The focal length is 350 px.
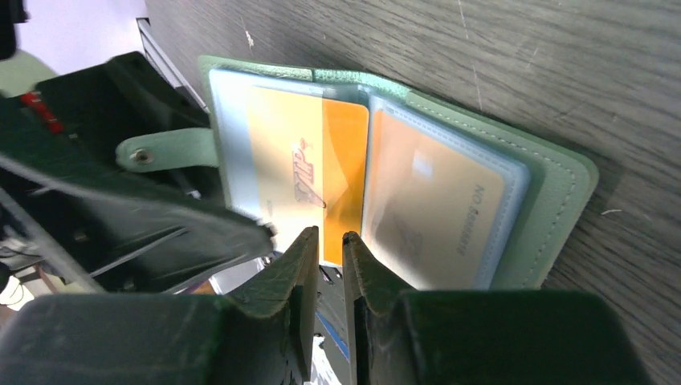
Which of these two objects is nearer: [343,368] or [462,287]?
[462,287]

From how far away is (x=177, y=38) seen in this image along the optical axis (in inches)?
13.82

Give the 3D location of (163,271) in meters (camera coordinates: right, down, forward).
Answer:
(-0.080, 0.035, 0.161)

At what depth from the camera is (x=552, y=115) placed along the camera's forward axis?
0.267ft

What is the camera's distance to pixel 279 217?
6.90 inches

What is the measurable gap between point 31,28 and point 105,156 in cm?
45.0

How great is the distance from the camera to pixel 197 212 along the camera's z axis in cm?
13.9

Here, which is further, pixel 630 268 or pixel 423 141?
pixel 423 141

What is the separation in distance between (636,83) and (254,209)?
0.154 m

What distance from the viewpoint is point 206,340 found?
0.109 ft

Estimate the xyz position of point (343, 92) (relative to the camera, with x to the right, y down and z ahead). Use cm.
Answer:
(0.3, -3.8, 12.8)

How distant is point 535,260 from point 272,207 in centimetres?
11.8

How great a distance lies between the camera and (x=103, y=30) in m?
0.495

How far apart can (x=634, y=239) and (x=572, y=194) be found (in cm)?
1.5

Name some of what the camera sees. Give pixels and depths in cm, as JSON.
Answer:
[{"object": "orange card", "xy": [347, 160], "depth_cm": 14.0}, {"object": "card holder", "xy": [554, 184], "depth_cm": 8.4}, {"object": "yellow card", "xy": [277, 160], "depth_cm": 15.6}]

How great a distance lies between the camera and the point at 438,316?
0.033m

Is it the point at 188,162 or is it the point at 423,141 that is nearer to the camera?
the point at 423,141

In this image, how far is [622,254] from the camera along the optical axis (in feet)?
0.257
